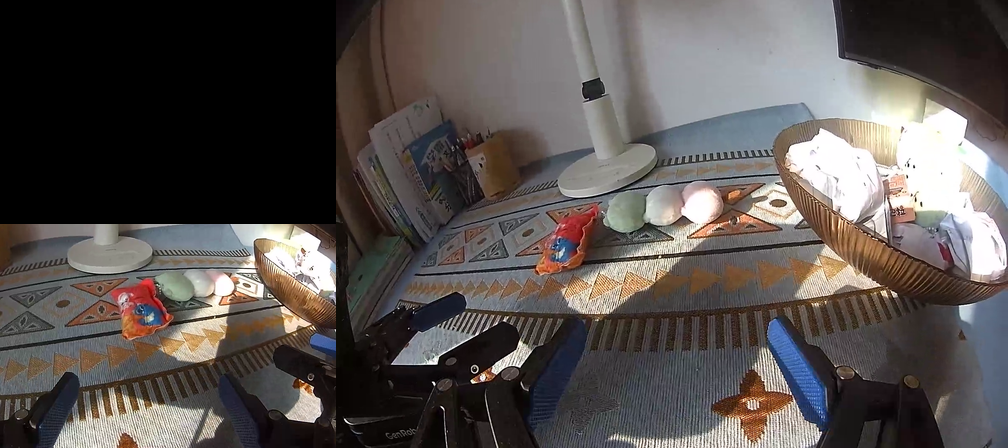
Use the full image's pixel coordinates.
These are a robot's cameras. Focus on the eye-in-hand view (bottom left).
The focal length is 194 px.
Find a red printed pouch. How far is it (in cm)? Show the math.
Location: (144, 309)
Edges: (120, 316), (161, 302)
Size in pixels = sqrt((161 - 120)^2 + (316 - 302)^2) = 43 px
True size: about 4.7 cm
Depth = focal length * true size / size in pixels = 194 * 4.7 / 43 = 21.2 cm
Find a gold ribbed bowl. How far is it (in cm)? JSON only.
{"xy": [294, 293], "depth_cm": 20.5}
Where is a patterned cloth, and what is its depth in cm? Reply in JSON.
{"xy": [117, 363], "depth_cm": 16.9}
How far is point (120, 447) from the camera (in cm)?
11.4
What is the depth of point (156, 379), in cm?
16.0
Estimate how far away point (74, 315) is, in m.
0.212
